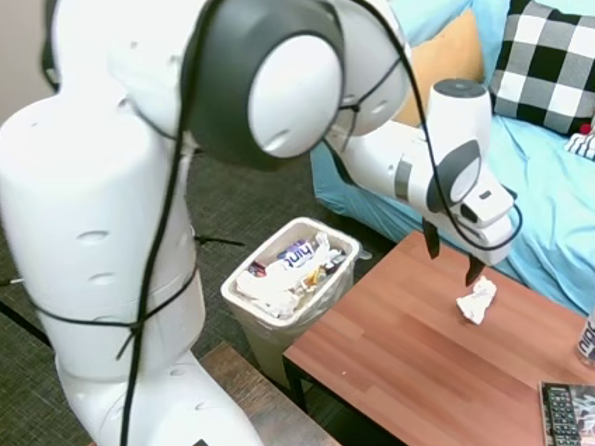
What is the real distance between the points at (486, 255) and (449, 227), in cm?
7.9
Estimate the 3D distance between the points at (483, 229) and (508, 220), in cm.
4.3
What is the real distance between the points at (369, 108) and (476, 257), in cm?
43.5
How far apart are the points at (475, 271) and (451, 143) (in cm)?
27.8
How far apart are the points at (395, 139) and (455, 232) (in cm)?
22.1
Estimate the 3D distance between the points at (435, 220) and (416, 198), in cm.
20.9
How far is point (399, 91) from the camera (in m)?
0.480
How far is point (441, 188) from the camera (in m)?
0.663
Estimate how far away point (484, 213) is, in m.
0.756
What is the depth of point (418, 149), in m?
0.667
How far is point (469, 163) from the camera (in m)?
0.672
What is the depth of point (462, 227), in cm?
82.9
